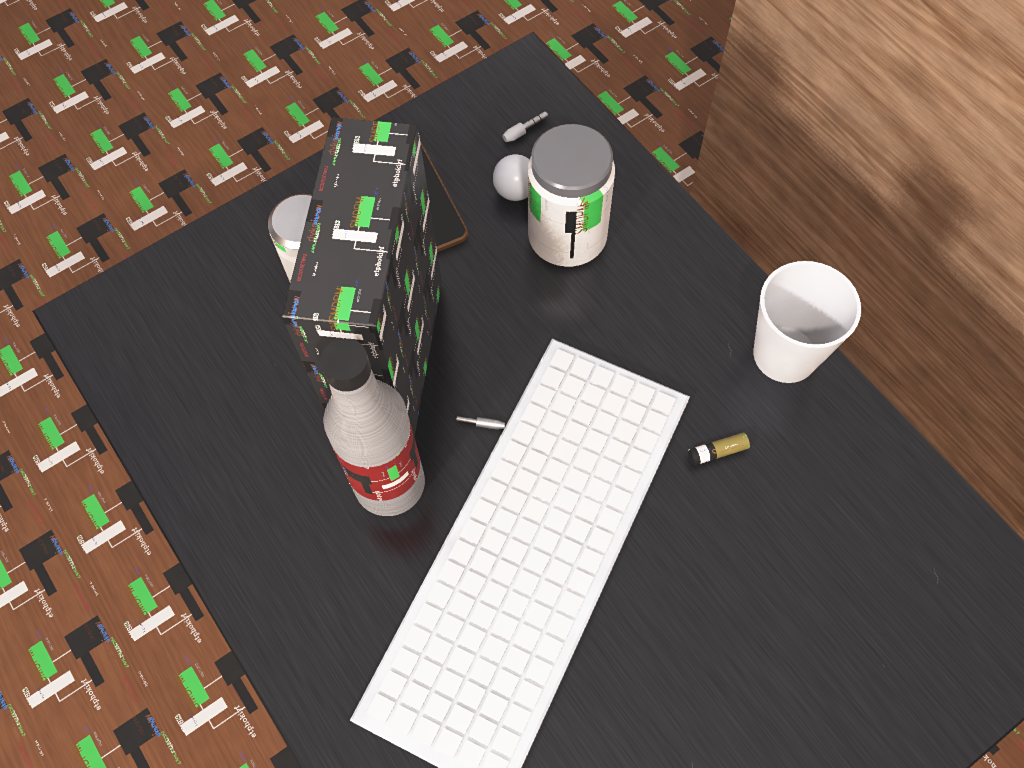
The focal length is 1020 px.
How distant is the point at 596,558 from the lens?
81.3 cm

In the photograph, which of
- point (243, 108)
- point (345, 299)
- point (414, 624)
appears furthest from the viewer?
point (243, 108)

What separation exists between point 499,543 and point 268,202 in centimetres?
41.1

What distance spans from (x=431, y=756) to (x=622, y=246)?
1.572 feet

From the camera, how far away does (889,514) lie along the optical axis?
841 millimetres

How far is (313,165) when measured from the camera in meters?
1.00

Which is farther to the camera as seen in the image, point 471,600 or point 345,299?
point 471,600

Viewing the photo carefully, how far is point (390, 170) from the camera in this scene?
2.375 ft

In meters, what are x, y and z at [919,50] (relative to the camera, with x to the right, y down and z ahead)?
(0.430, -0.352, 1.080)

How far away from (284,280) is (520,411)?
0.26 metres

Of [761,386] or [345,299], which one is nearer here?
[345,299]

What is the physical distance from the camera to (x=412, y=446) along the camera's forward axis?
77.4 cm

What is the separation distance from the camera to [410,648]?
0.79 meters

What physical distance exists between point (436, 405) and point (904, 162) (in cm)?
66.6

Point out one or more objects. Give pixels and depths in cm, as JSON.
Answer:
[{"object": "battery", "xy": [718, 448], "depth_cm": 85.4}, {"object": "ball", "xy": [512, 177], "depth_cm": 94.5}]

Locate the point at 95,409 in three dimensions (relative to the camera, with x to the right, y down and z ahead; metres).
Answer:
(-0.364, 0.022, 0.894)

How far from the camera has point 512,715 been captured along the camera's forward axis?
763mm

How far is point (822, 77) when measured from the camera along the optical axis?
1.23 meters
